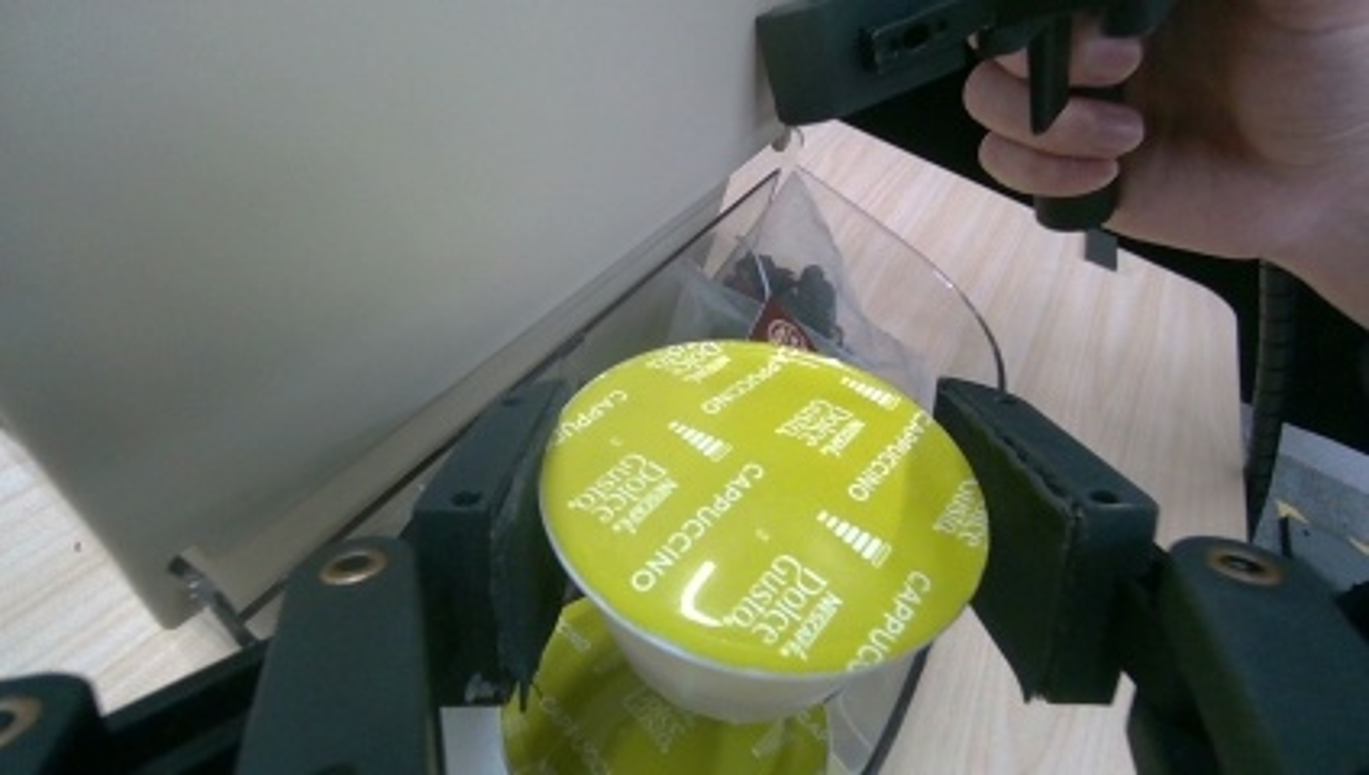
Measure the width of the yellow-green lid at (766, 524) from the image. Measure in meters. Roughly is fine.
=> about 0.05 m
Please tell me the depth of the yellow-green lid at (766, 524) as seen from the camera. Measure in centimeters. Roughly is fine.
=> about 7 cm
